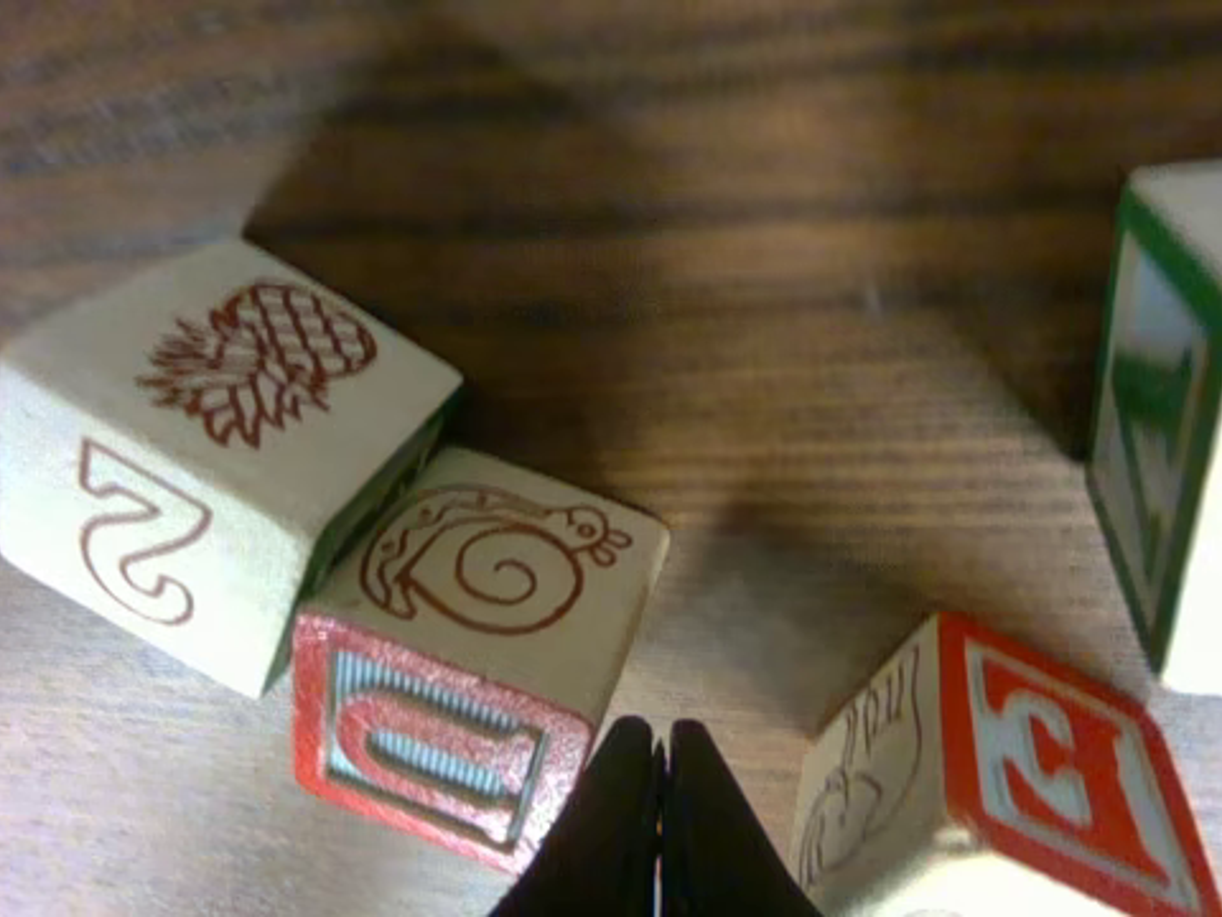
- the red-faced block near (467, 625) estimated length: 4.1 centimetres
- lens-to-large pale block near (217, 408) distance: 7.7 centimetres
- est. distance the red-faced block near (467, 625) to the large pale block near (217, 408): 3.1 centimetres
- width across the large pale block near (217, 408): 3.4 centimetres
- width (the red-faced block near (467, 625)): 2.9 centimetres
